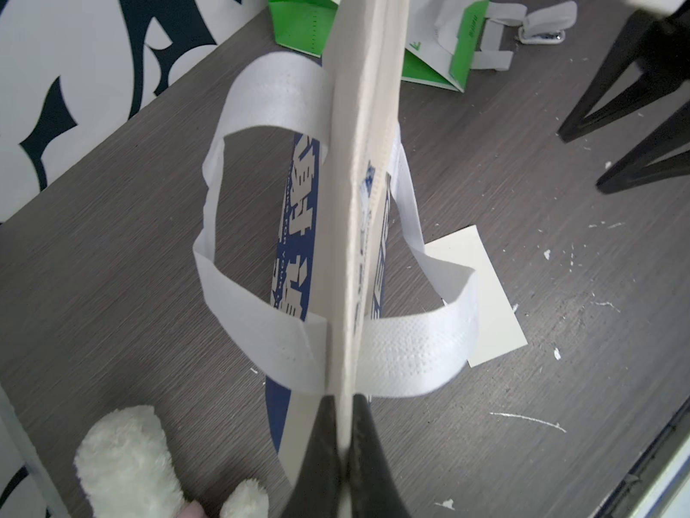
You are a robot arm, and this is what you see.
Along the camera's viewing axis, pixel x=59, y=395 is 34 cm out.
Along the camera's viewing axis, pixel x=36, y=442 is 33 cm out.
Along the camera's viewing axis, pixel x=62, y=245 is 37 cm out.
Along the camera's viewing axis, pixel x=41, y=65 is 31 cm out.
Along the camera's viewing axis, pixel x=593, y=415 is 32 cm out.
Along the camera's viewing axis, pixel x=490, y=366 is 33 cm out.
